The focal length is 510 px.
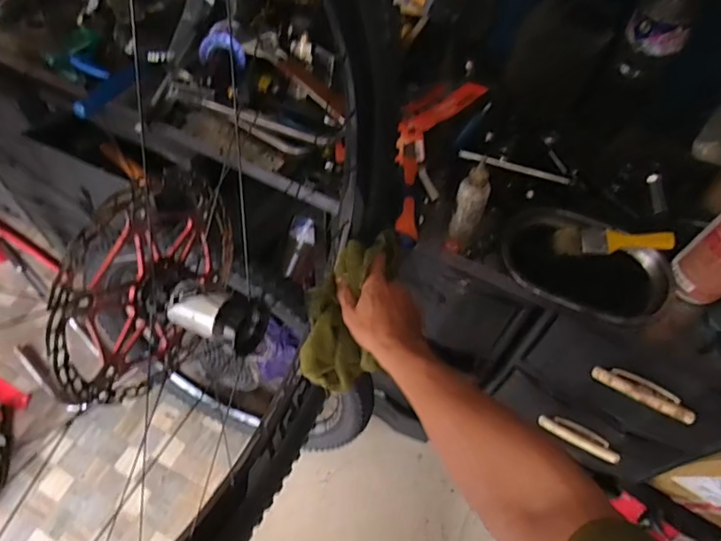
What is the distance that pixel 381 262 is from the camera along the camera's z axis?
2.081ft

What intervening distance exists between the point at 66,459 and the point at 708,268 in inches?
58.03

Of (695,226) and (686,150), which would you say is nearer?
(695,226)

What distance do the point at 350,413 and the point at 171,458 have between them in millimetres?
625

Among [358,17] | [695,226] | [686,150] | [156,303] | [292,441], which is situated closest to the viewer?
[156,303]

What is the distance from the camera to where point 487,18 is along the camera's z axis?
0.82 metres

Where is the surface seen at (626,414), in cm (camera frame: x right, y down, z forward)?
(42.0, 22.8, 80.9)

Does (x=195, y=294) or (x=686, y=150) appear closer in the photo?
(x=195, y=294)

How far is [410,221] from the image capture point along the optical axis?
0.68m

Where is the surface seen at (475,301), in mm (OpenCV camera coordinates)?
(173, 46, 766)

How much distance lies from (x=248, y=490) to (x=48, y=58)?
29.90 inches

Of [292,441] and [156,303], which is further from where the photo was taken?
[292,441]

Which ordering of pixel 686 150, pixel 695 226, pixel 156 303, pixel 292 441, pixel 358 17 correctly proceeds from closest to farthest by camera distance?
pixel 156 303
pixel 358 17
pixel 292 441
pixel 695 226
pixel 686 150

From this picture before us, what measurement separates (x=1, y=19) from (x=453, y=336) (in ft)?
3.22

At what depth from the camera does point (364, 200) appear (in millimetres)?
632

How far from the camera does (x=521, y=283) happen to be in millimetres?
659

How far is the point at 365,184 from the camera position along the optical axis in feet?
2.04

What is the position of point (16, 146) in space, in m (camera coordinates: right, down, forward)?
(-0.802, -0.288, 1.175)

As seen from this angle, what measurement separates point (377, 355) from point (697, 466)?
2.424ft

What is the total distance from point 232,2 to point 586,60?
591 millimetres

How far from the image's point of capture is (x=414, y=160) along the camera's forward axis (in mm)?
723

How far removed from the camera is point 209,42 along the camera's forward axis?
0.73 metres

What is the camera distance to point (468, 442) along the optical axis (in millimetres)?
425
